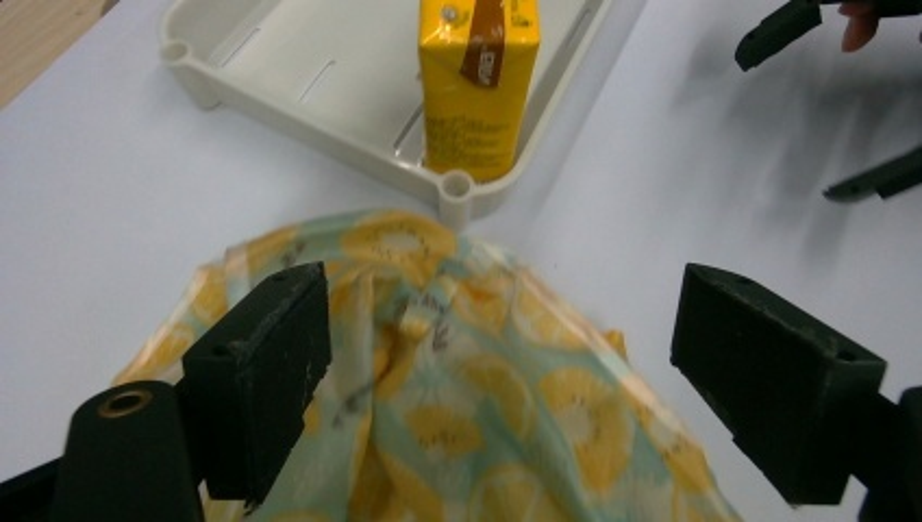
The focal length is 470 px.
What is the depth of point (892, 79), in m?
0.289
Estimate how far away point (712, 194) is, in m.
0.259
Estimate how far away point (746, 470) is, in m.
0.211
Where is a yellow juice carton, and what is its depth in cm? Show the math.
Location: (479, 81)
Endpoints: (425, 91), (527, 91)
Apparent span = 527 - 425 = 102 px
Real span ≈ 3.9 cm
Depth = focal length × real span / apparent span = 470 × 3.9 / 102 = 18.0 cm
